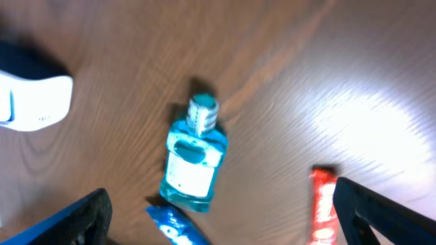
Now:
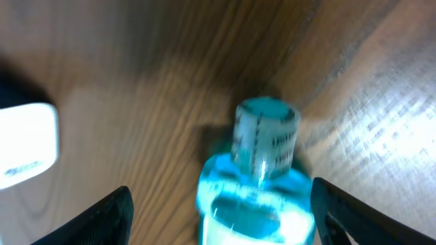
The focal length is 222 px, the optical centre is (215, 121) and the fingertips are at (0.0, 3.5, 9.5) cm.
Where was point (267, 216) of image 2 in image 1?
[200, 152]
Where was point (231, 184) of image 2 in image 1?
[184, 136]
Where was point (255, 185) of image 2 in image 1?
[196, 137]
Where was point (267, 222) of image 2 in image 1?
[200, 155]
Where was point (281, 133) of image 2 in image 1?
[208, 114]
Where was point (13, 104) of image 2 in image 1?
[48, 76]
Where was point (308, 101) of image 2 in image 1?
[226, 99]
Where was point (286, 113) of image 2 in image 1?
[212, 105]
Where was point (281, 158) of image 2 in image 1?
[208, 125]
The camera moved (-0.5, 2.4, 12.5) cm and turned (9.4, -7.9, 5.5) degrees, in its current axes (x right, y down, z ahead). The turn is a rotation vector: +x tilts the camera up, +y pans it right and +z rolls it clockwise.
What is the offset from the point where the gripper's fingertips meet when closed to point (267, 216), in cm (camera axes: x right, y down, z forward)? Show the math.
In image 1: (200, 152)
Lens distortion: small
Without the rotation = (200, 152) rotated by (-9.4, 7.9, -5.5) degrees = (236, 190)
Shift in x = 236 - 267 = -31 px
Pixels from centre = 236 - 215 = 21 px
Depth = (focal length × move right - pixels from centre × move ahead) / shift = (222 × (-0.5) - 21 × 12.5) / (-31) = (-111 - 262.5) / (-31) = -373.5 / (-31) = 12.0 cm
Right of the camera = (x - centre x) × depth / focal length = (267 - 215) × 12.0 / 222 = 2.8 cm
Down from the camera = (y - centre y) × depth / focal length = (216 - 121) × 12.0 / 222 = 5.1 cm
From the fingertips = (right, down, depth) - fingertips = (2.8, 5.1, 12.0) - (0.0, 3.5, 9.5) = (2.8, 1.6, 2.5) cm
Between the fingers? no
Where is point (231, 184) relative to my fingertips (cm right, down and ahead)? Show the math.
In image 1: (184, 136)
Lens distortion: small
Without the rotation = (184, 136) rotated by (-9.4, 7.9, -5.5) degrees = (218, 175)
Shift in x = 218 - 231 = -13 px
Pixels from centre = 218 - 215 = 3 px
Depth = (focal length × move right - pixels from centre × move ahead) / shift = (222 × (-0.5) - 3 × 12.5) / (-13) = (-111 - 37.5) / (-13) = -148.5 / (-13) = 11.4 cm
Right of the camera = (x - centre x) × depth / focal length = (231 - 215) × 11.4 / 222 = 0.8 cm
Down from the camera = (y - centre y) × depth / focal length = (184 - 121) × 11.4 / 222 = 3.2 cm
From the fingertips = (right, down, depth) - fingertips = (0.8, 3.2, 11.4) - (0.0, 3.5, 9.5) = (0.8, -0.3, 1.9) cm
Between the fingers? no
